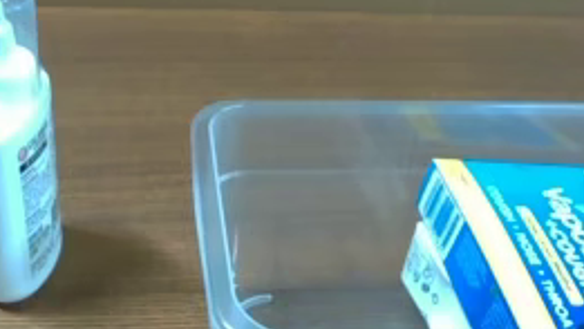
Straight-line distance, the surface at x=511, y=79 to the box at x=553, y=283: 32.5 cm.
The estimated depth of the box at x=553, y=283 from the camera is 26.5 cm.
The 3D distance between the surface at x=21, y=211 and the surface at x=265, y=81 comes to 25.7 cm.
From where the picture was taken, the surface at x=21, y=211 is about 29.5 cm away.
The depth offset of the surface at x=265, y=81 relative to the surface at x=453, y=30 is -10.8 cm.
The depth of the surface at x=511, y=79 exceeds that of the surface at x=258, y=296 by 21.2 cm.
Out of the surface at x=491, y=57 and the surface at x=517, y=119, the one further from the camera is the surface at x=491, y=57.
